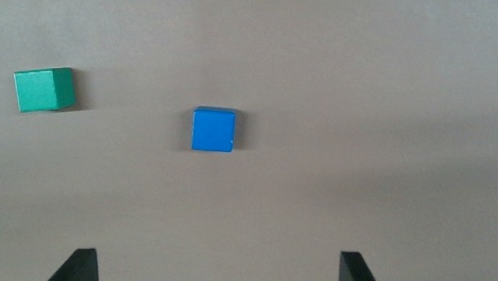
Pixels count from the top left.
(1) In the camera's view, should the gripper head left or right to get from the green cube at 43,89 to the blue block at 212,121?
Solution: right
(2) Suppose the blue block at 212,121 gets towed away from the green cube at 43,89. Which side of the blue block at 212,121 is at the back, right or left?
Solution: left
